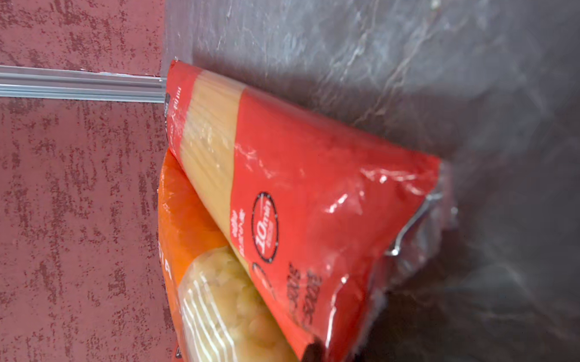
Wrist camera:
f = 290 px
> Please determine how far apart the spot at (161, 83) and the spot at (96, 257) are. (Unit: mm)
321
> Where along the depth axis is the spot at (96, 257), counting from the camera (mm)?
543
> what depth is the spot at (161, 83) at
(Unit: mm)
618
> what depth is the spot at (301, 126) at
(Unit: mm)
97
